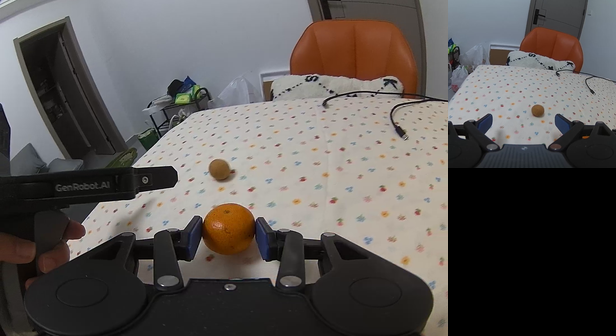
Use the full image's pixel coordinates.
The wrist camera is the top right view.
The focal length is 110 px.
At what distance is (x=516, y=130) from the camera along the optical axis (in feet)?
0.615

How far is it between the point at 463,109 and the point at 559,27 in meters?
1.655

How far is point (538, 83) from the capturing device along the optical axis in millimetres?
343

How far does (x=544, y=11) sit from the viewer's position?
129.4 cm

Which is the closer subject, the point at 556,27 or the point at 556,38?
the point at 556,38

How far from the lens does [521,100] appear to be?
265mm

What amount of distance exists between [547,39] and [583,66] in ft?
3.194

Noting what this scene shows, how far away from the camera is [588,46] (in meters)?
1.371

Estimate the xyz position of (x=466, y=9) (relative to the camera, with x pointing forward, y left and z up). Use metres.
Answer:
(1.066, 0.900, 1.101)

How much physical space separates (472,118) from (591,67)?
151.2 cm

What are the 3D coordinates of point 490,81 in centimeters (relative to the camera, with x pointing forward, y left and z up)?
(30.5, 12.3, 0.9)

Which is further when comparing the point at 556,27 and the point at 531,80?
the point at 556,27

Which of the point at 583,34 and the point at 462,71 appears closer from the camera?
the point at 462,71

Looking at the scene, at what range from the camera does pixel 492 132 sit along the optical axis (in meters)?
0.172

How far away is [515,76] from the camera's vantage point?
355 millimetres

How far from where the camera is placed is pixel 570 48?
2.497 feet

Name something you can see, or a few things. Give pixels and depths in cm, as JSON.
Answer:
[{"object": "brown fruit", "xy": [538, 110], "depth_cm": 22.0}]

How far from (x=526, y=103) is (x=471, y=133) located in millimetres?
195
